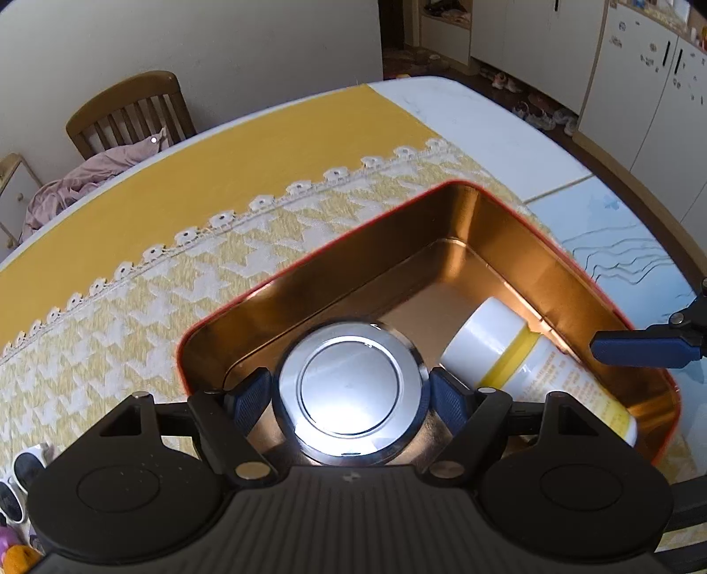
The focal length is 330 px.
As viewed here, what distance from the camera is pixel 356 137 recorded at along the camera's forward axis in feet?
1.012

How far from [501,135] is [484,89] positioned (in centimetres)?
210.3

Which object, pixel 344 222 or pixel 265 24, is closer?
pixel 344 222

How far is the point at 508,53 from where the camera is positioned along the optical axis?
1.539 meters

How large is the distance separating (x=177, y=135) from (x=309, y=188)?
2.335ft

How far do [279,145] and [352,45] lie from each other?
926mm

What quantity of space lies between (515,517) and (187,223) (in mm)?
305

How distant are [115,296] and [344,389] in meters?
0.227

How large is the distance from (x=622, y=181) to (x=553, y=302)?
6.236ft

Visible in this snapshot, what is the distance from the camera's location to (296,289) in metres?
0.164

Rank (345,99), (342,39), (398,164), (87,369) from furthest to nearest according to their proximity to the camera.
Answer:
(342,39) > (345,99) > (398,164) > (87,369)

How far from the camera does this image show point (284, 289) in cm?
15.9

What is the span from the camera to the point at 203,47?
70.9 centimetres

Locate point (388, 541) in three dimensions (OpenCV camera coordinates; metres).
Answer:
(0.006, 0.038, 0.040)

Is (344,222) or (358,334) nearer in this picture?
(358,334)

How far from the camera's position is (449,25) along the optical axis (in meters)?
1.822

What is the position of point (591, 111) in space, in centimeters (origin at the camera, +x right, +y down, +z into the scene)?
(133.7, -101.7, 125.5)

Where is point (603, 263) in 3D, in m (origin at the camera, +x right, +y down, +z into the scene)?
(0.207, -0.026, 0.212)

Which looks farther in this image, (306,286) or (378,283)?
(378,283)

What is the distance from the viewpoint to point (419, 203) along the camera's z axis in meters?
0.172

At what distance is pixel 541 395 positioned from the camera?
0.121 meters

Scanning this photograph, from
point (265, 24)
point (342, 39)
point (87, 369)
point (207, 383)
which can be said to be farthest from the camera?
point (342, 39)

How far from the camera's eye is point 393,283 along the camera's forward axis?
0.205 meters
